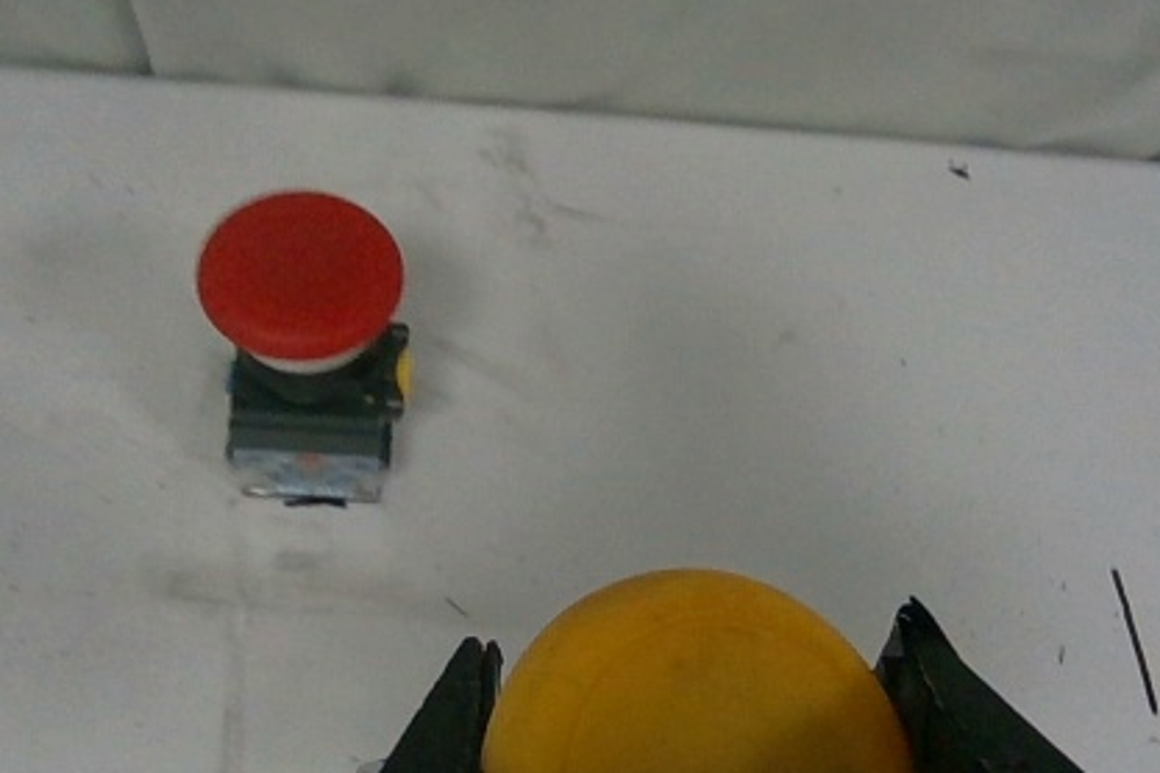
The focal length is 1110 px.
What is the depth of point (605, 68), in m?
0.31
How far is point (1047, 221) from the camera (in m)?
0.35
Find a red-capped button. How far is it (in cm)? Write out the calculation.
Location: (299, 268)
Edge pixels: (233, 211), (369, 346)
Size in pixels = √((369 - 233)² + (346 - 211)²) = 192 px
Physical size ≈ 3.8 cm
Distance from the camera = focal length · physical size / size in pixels = 1110 · 3.8 / 192 = 22.0 cm
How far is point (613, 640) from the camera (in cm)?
8.6
